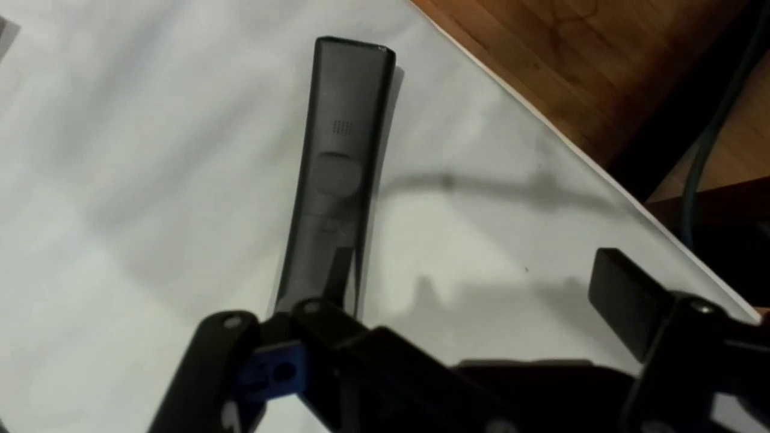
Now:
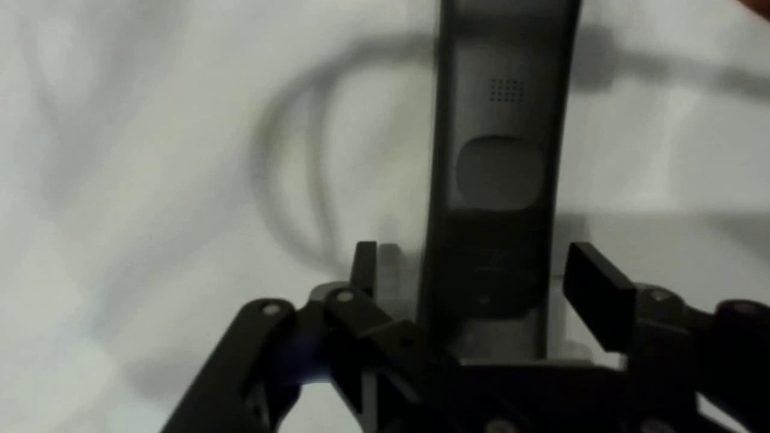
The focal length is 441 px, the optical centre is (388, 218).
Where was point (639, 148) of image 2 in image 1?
[429, 168]
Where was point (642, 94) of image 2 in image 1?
[433, 137]
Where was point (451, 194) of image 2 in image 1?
[309, 179]
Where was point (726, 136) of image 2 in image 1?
[480, 166]
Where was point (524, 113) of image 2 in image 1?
[352, 140]
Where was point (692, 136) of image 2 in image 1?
[460, 164]
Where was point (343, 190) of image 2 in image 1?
[246, 178]
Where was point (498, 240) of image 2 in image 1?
[332, 212]
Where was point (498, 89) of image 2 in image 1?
[339, 125]
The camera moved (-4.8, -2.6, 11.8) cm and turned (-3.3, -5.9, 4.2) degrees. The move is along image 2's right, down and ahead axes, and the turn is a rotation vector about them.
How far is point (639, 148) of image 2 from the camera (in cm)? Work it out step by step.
Same point in image 1: (429, 168)
Lens distortion: small
With the camera's turn undone = (429, 168) rotated by (3.3, 5.9, -4.2) degrees = (471, 137)
Disparity in x = 471 - 639 = -168 px
Pixels from centre = 471 - 388 = 83 px
Depth = (focal length * move right - pixels from centre * move ahead) / disparity = (441 * (-4.8) - 83 * 11.8) / (-168) = (-2116.8 - 979.4) / (-168) = -3096.2 / (-168) = 18.4 cm
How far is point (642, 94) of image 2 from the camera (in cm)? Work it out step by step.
Same point in image 1: (433, 137)
Lens distortion: small
With the camera's turn undone = (433, 137) rotated by (3.3, 5.9, -4.2) degrees = (473, 104)
Disparity in x = 473 - 642 = -169 px
Pixels from centre = 473 - 388 = 85 px
Depth = (focal length * move right - pixels from centre * move ahead) / disparity = (441 * (-4.8) - 85 * 11.8) / (-169) = (-2116.8 - 1003) / (-169) = -3119.8 / (-169) = 18.5 cm
